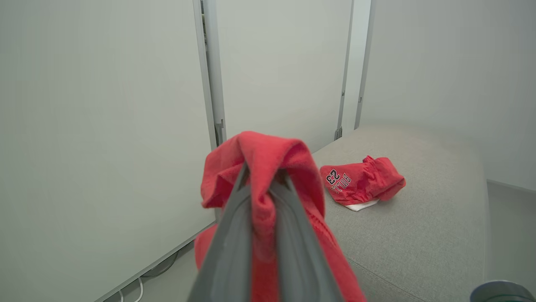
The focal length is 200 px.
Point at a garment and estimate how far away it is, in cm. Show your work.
Location: (360, 183)
Opposite edges: (328, 190), (400, 174)
Size in pixels = √((400 − 328)² + (190 − 174)²) = 74 px
Real size ≈ 16.7 cm
Depth = focal length × real size ÷ size in pixels = 200 × 16.7 ÷ 74 = 45.1 cm
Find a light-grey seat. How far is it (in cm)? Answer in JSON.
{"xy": [412, 239], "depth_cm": 40.1}
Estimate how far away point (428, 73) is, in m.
1.07
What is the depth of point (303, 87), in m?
1.09
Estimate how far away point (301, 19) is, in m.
0.93
